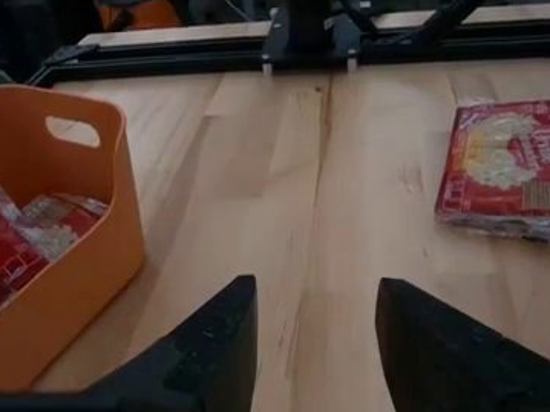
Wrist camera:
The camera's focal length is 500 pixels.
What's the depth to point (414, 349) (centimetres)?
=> 8.2
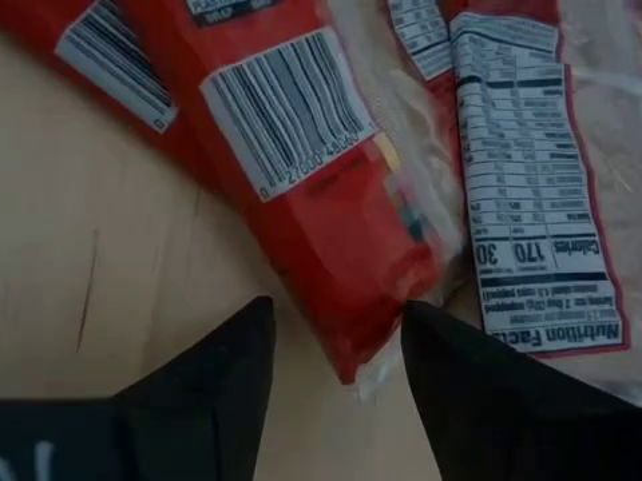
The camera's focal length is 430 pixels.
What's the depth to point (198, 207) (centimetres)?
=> 9.8
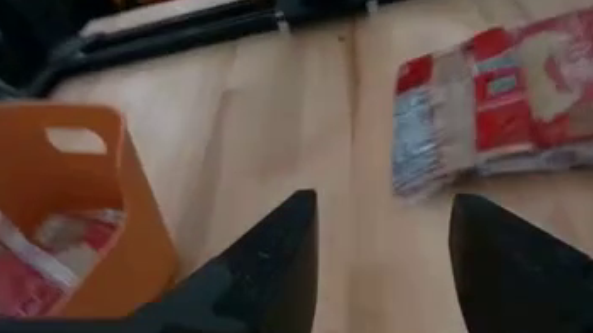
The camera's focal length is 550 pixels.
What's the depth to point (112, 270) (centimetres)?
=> 33.7
